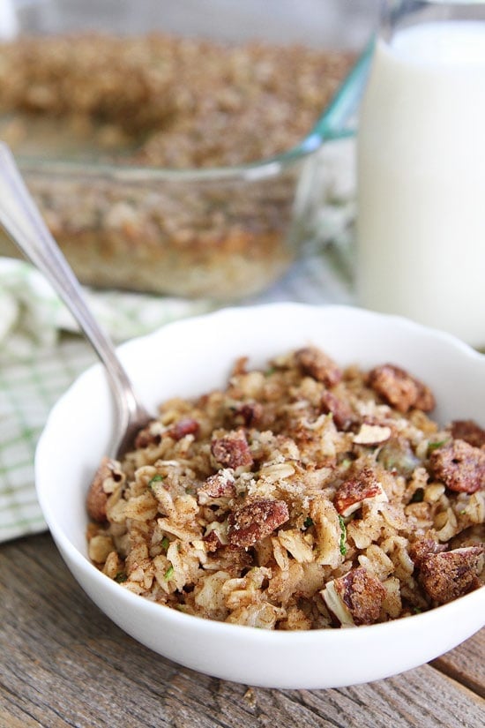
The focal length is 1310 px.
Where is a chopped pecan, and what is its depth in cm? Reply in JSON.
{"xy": [400, 388], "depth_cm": 35.8}
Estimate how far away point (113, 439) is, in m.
0.356
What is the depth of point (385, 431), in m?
0.337
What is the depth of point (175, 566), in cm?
30.5
